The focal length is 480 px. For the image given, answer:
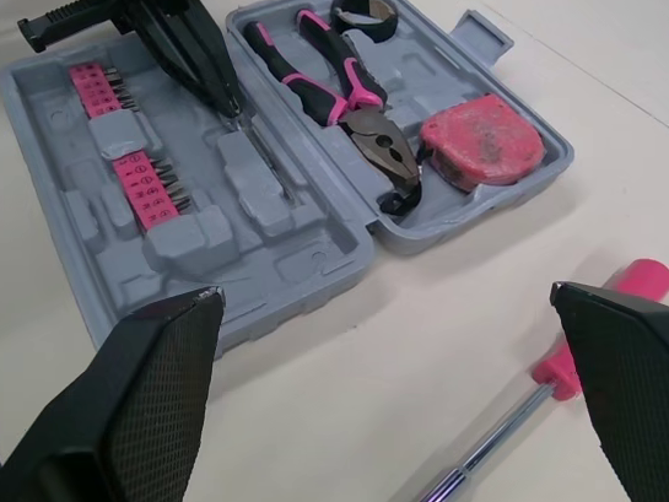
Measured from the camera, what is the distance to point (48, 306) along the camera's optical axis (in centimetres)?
20.3

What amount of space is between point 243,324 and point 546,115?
230mm

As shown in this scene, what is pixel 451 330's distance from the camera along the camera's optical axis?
8.21 inches

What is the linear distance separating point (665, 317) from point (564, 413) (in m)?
0.14

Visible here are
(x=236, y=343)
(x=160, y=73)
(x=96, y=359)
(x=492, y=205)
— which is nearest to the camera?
(x=96, y=359)

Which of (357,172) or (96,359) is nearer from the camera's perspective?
(96,359)

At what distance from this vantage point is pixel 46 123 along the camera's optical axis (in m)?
0.26

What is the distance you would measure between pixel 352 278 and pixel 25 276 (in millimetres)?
143

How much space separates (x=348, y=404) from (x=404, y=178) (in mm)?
115

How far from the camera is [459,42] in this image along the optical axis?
304mm

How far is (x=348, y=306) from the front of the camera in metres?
0.21

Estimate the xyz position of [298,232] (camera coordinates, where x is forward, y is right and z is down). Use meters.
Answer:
(0.227, -0.016, -0.008)

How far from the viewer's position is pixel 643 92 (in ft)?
1.05

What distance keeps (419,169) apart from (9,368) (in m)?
0.20

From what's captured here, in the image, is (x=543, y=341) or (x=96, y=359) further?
(x=543, y=341)

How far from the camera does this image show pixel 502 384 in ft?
0.65

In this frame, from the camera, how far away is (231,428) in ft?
0.59

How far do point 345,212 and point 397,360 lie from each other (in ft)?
0.23

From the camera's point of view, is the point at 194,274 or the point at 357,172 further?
the point at 357,172

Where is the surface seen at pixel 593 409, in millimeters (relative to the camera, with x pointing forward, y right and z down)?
(87, 48, 29)

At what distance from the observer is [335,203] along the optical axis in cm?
22.8

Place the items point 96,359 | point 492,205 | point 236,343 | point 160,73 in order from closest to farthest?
point 96,359
point 236,343
point 492,205
point 160,73

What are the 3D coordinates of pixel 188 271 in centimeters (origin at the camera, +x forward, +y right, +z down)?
(21.1, -6.3, 0.9)
